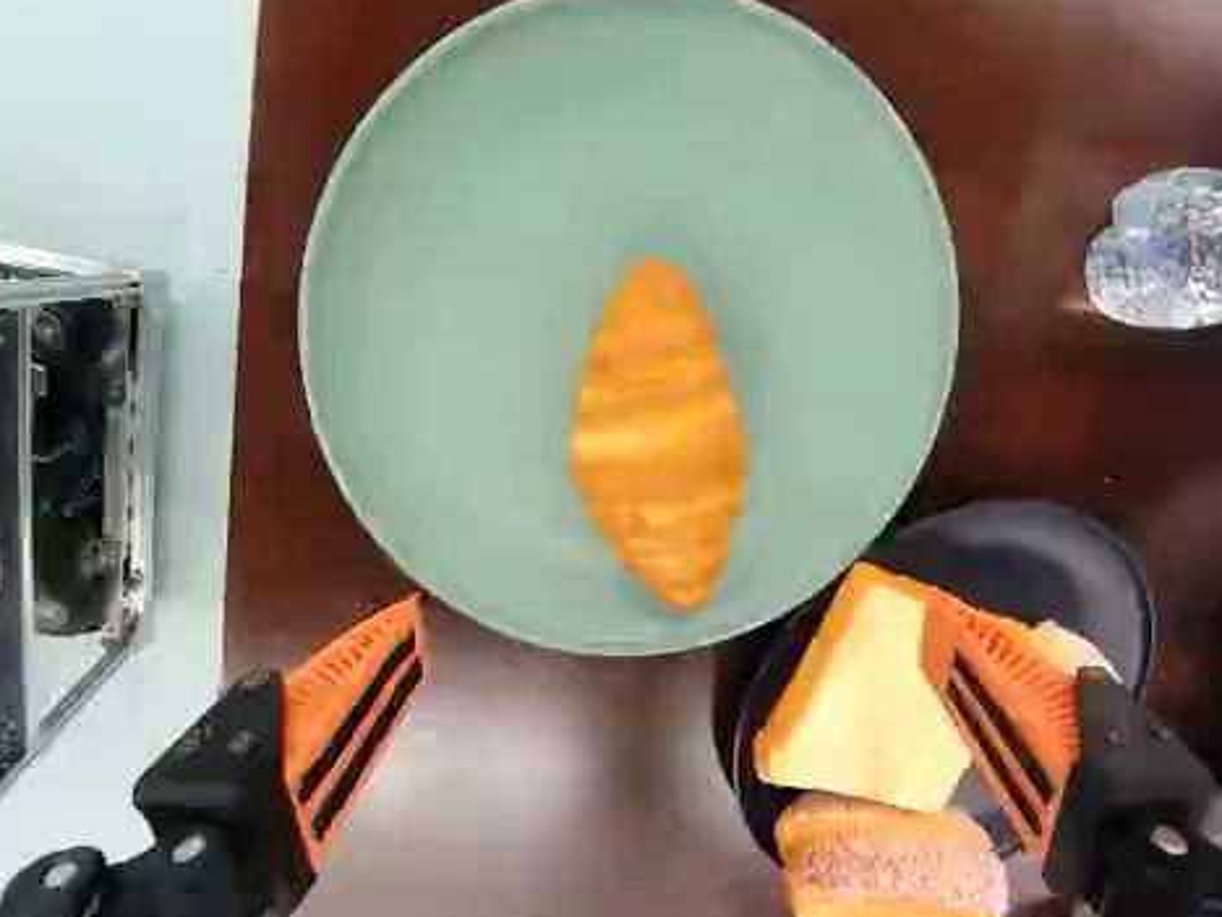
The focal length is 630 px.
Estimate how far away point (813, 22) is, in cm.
23.0
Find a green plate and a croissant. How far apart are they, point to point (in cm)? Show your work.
Green plate: pixel (416, 225), depth ≈ 21.0 cm
Croissant: pixel (661, 434), depth ≈ 22.2 cm
Difference in the image plane ≈ 10.8 cm
Depth difference = 22.2 - 21.0 = 1.2 cm
Straight-line distance = √(difference in the image plane² + depth difference²) = √(10.8² + 1.2²) = 10.9 cm
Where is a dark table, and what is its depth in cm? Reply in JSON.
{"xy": [463, 855], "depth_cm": 31.5}
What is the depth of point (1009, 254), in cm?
27.8
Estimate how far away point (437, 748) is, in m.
0.293
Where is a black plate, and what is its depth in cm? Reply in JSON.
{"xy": [1092, 568], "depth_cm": 33.7}
